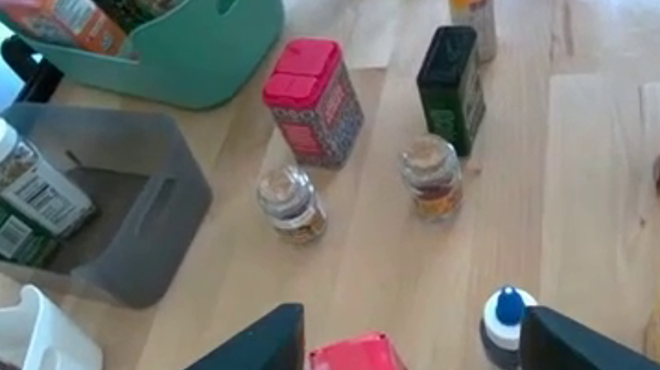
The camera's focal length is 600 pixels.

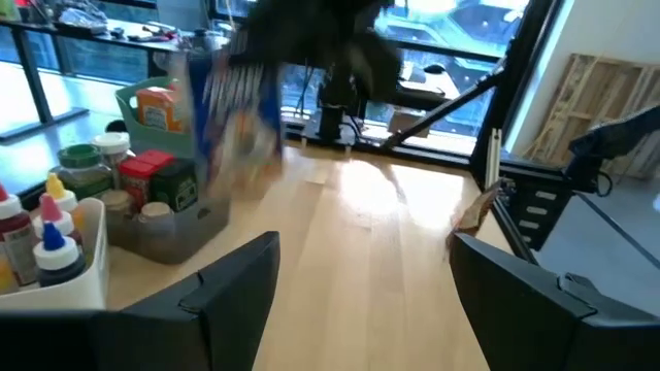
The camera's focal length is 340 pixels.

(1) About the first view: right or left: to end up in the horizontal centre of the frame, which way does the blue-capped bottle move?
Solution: left
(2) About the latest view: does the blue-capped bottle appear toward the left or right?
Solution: left
